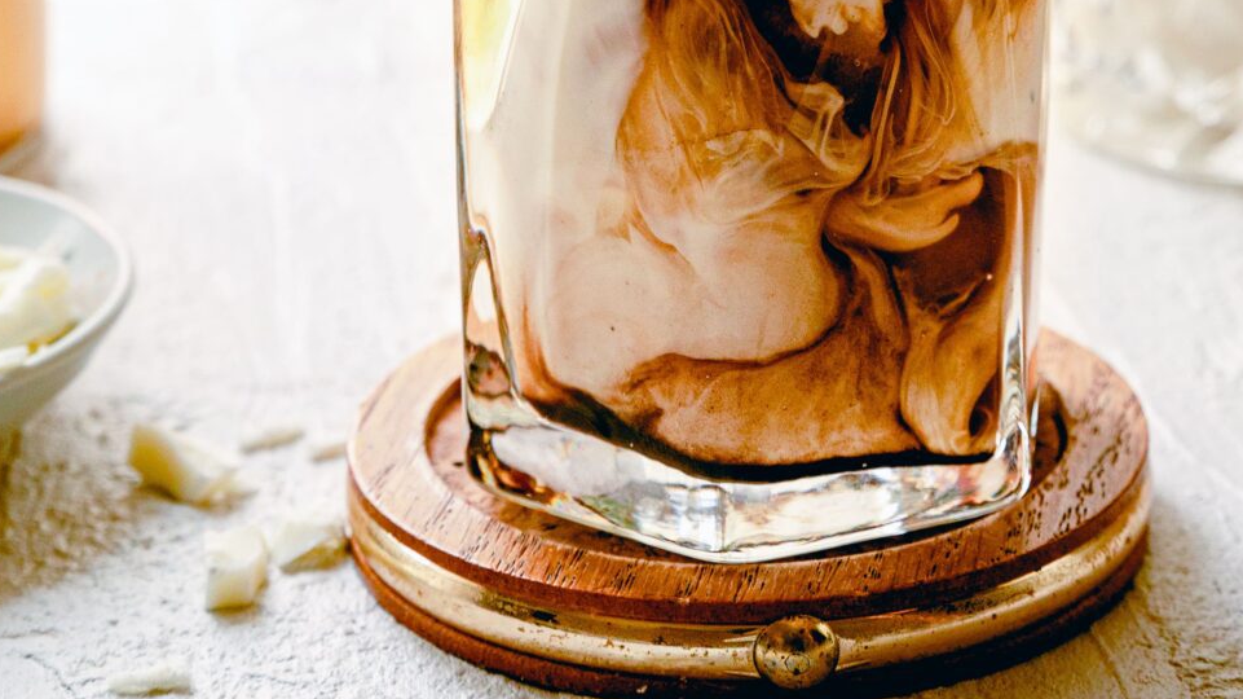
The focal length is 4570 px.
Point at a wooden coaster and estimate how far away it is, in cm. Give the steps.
Location: (746, 612)
Edge pixels: (362, 566), (1137, 559)
Span in pixels = √((1137 - 362)² + (566 - 559)²) = 775 px
Real span ≈ 8.2 cm
Distance = focal length × real span / span in pixels = 4570 × 8.2 / 775 = 48.4 cm
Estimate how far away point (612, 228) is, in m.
0.475
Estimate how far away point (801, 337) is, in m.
0.474
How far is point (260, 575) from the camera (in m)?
0.497
